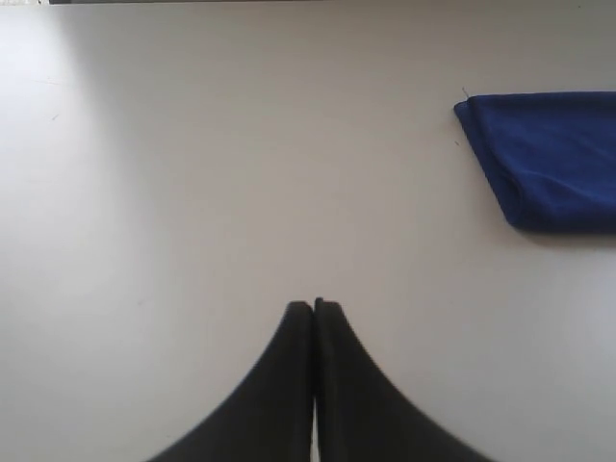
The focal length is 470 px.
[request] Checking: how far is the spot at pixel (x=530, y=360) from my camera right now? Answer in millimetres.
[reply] roughly 248 millimetres
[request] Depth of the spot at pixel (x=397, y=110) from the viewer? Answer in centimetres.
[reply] roughly 44.5 centimetres
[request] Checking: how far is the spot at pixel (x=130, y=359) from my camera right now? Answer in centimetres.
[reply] roughly 25.0 centimetres
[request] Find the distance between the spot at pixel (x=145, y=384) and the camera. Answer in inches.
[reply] roughly 9.4 inches
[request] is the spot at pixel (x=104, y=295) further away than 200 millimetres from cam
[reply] yes
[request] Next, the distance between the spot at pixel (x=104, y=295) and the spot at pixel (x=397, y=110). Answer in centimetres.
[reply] roughly 29.8 centimetres
